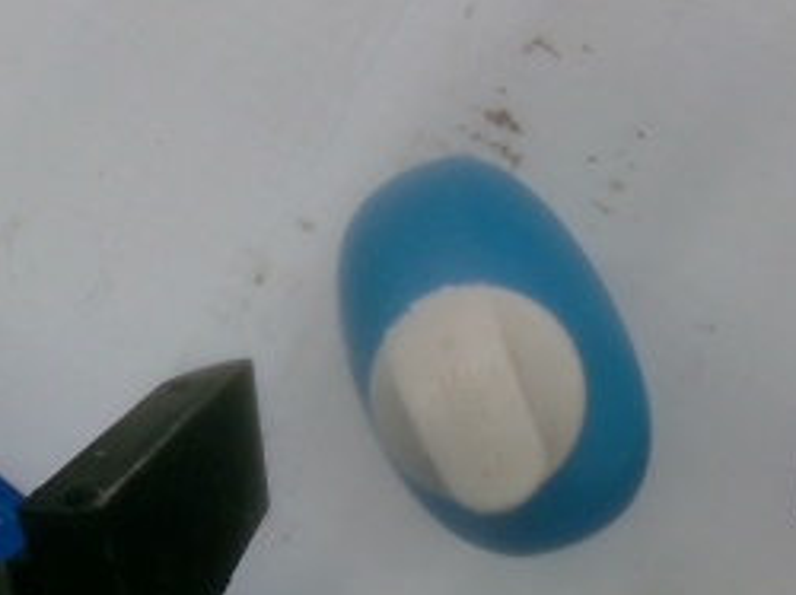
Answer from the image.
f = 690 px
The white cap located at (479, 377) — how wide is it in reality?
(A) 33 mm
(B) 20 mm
A
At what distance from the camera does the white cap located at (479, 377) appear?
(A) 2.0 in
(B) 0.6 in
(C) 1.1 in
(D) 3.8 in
D
